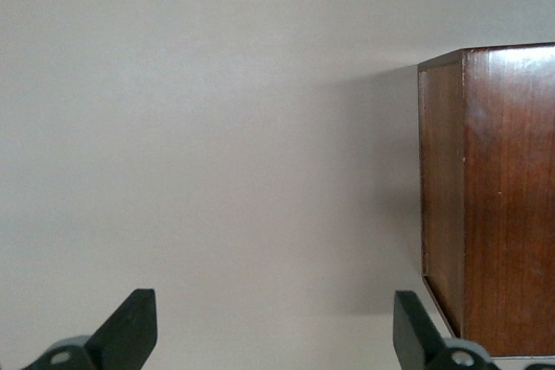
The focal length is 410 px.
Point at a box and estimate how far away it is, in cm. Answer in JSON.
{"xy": [525, 123], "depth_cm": 41.3}
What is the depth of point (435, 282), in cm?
58.7
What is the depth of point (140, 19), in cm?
63.7
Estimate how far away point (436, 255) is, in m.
0.567
